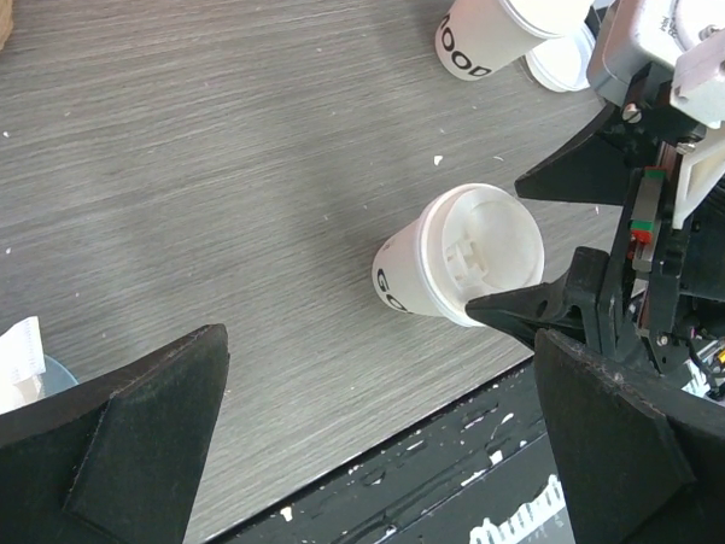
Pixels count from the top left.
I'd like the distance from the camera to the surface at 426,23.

~46.2 cm.

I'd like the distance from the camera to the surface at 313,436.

~37.9 cm.

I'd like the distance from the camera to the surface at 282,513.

~36.4 cm.

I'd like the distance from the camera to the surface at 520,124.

~48.8 cm.

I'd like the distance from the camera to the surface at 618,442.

~9.3 cm.

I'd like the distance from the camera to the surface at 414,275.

~32.0 cm.

